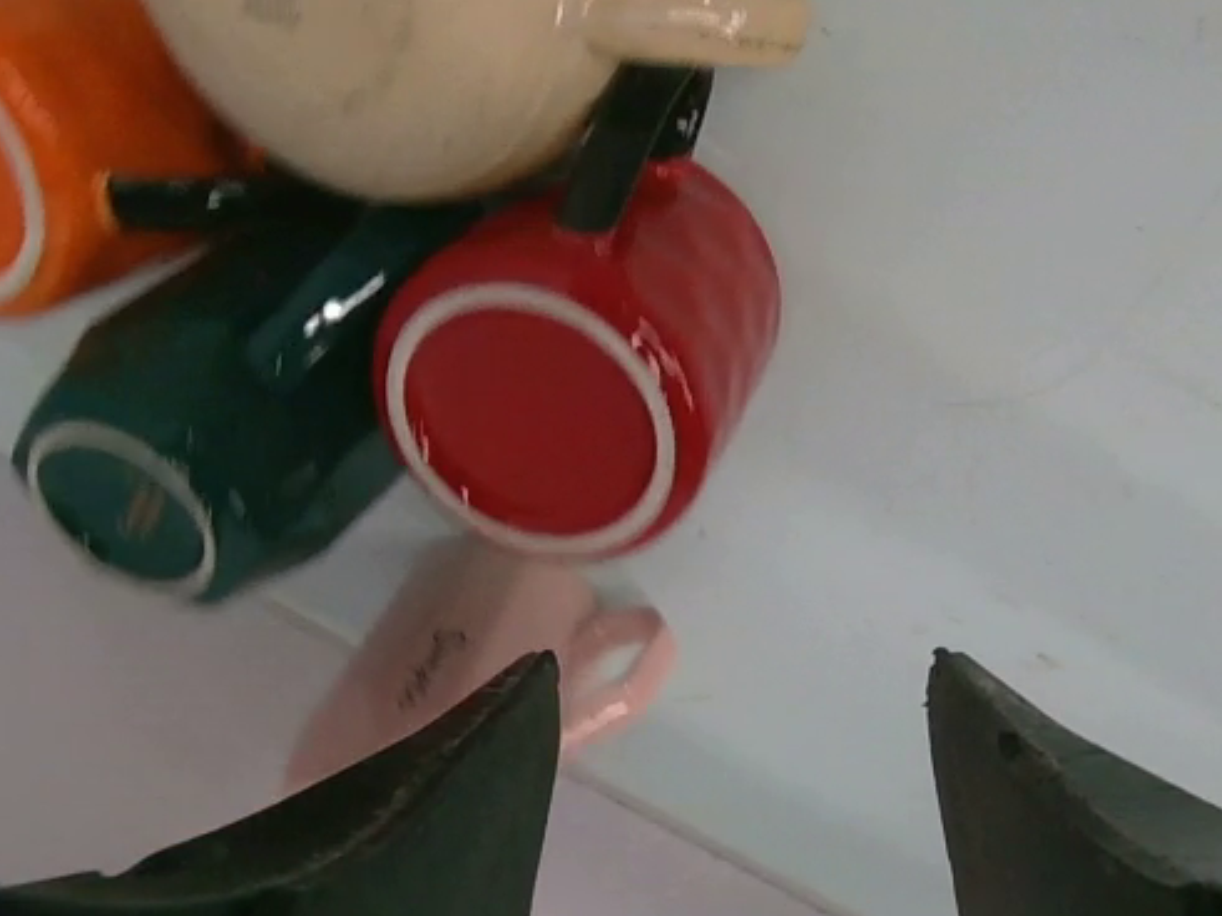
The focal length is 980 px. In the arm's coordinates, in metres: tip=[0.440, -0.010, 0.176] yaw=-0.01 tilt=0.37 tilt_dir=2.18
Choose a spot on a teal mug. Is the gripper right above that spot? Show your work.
Teal mug: at (177, 446)
Where the gripper would land: (869, 310)
Offset right in the picture ~ -0.139 m
Offset up in the picture ~ 0.000 m
Picture right, in the arm's axes = (cos(yaw), sin(yaw)) = (cos(-0.01), sin(-0.01)) = (1.000, -0.010)
Picture up, in the arm's axes = (-sin(yaw), cos(yaw)) = (0.010, 1.000)
Move = offset right * picture right + offset up * picture up = -0.139 * (1.000, -0.010) + 0.000 * (0.010, 1.000) = (-0.139, 0.001) m
Target = tip + move = (0.440, -0.010) + (-0.139, 0.001) = (0.301, -0.009) m
Length of the move = sqrt((-0.139)**2 + 0.001**2) = 0.139 m
Lined up (within 0.02 m)? 0.139 >= 0.02, so no
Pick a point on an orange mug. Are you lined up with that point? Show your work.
Orange mug: at (38, 123)
Where the gripper would land: (869, 310)
Offset right in the picture ~ -0.169 m
Offset up in the picture ~ 0.061 m
Picture right, in the arm's axes = (cos(yaw), sin(yaw)) = (cos(-0.01), sin(-0.01)) = (1.000, -0.010)
Picture up, in the arm's axes = (-sin(yaw), cos(yaw)) = (0.010, 1.000)
Move = offset right * picture right + offset up * picture up = -0.169 * (1.000, -0.010) + 0.061 * (0.010, 1.000) = (-0.168, 0.063) m
Target = tip + move = (0.440, -0.010) + (-0.168, 0.063) = (0.272, 0.053) m
Length of the move = sqrt((-0.168)**2 + 0.063**2) = 0.179 m
Lined up (within 0.02 m)? 0.179 >= 0.02, so no
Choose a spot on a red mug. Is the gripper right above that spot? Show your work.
Red mug: at (576, 359)
Where the gripper would land: (869, 310)
Offset right in the picture ~ -0.053 m
Offset up in the picture ~ 0.016 m, ignoring height (the point only appears below the landing spot because of the viewpoint)
Picture right, in the arm's axes = (cos(yaw), sin(yaw)) = (cos(-0.01), sin(-0.01)) = (1.000, -0.010)
Picture up, in the arm's axes = (-sin(yaw), cos(yaw)) = (0.010, 1.000)
Move = offset right * picture right + offset up * picture up = -0.053 * (1.000, -0.010) + 0.016 * (0.010, 1.000) = (-0.053, 0.017) m
Target = tip + move = (0.440, -0.010) + (-0.053, 0.017) = (0.387, 0.007) m
Length of the move = sqrt((-0.053)**2 + 0.017**2) = 0.056 m
Lined up (within 0.02 m)? 0.056 >= 0.02, so no
